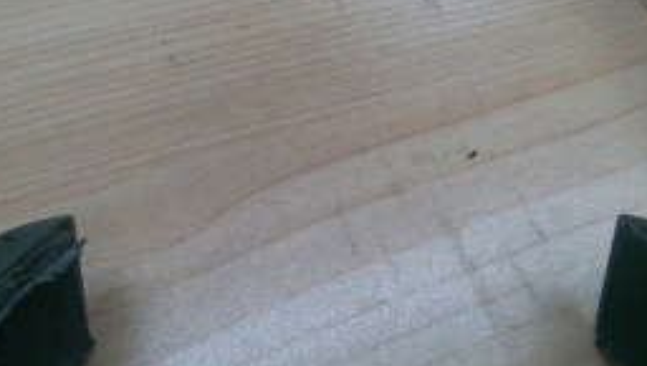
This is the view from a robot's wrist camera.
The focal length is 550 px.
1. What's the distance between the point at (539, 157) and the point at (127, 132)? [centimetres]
The distance is about 8.7 centimetres.
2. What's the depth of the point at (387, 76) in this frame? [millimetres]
The camera is 126 millimetres from the point at (387, 76).
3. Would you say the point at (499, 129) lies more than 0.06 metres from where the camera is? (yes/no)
Yes.
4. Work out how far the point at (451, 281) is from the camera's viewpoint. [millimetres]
103 millimetres.
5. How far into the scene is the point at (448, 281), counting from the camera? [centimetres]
10.3 centimetres.
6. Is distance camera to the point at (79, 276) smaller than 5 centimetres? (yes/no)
No.
